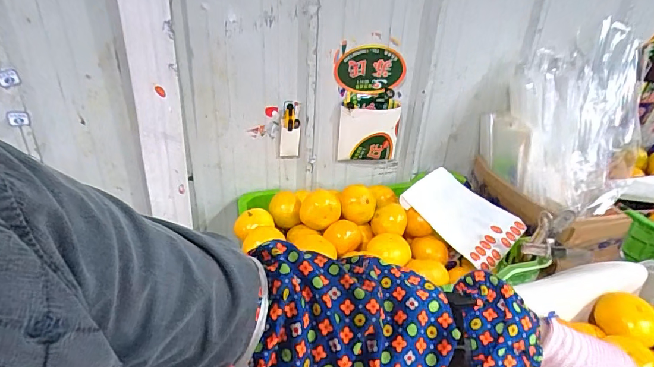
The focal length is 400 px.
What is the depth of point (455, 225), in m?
0.697
